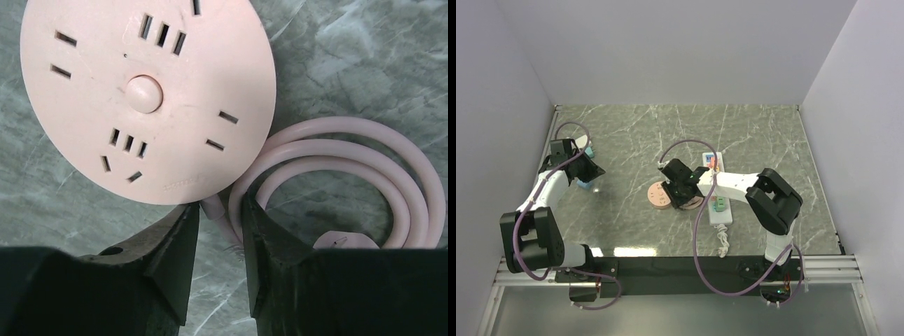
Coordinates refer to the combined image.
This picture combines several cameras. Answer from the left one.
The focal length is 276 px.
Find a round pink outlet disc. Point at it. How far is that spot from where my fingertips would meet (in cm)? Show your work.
Where the fingertips would meet: at (219, 200), depth ≈ 14.9 cm
Round pink outlet disc: at (143, 91), depth ≈ 10.5 cm
Forward = object depth − fingertip depth = 10.5 − 14.9 = -4.4 cm
Right of the fingertips ≈ -2.8 cm
Down from the fingertips ≈ -4.7 cm
Distance = √(forward² + right² + down²) = √((-4.4)² + (-2.8)² + (-4.7)²) = 7.0 cm
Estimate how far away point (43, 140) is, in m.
0.15
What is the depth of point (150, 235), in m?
0.09
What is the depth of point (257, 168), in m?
0.14
